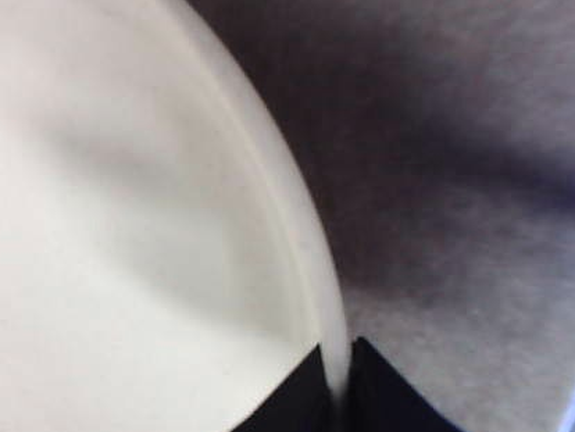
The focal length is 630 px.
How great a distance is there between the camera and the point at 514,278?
14.4 cm

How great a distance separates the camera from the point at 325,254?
116 mm

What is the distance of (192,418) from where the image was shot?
0.17m

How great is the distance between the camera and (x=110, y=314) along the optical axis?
175mm

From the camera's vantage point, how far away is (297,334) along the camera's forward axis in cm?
14.3

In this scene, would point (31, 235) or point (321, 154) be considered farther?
point (31, 235)

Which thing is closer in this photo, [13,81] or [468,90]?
[468,90]

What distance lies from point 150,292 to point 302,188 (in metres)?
0.07

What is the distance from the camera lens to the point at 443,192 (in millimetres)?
146

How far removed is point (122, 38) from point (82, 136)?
0.099ft

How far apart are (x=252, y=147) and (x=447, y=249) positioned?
0.197 ft

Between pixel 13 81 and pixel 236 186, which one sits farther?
pixel 13 81

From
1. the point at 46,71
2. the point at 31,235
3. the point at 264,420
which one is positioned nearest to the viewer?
the point at 264,420

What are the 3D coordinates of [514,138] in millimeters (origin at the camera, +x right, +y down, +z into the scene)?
(50, -17, 136)

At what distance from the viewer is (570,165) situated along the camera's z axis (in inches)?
5.21

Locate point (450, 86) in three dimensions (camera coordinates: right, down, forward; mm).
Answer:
(36, -29, 138)

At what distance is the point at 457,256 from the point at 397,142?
3.1 centimetres

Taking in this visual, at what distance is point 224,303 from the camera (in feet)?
0.50

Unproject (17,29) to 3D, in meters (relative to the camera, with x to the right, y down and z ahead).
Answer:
(-0.061, -0.043, 0.152)

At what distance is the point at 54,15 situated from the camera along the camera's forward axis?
0.14m

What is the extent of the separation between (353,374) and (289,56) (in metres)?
0.08

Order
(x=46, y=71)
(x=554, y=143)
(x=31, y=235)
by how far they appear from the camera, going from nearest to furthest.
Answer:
(x=554, y=143) < (x=46, y=71) < (x=31, y=235)

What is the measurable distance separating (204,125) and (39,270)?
0.08m
